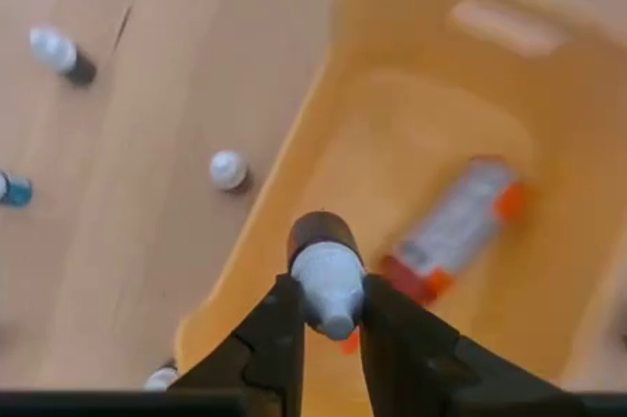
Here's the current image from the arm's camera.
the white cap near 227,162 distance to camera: 222 mm
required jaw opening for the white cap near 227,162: 19 mm
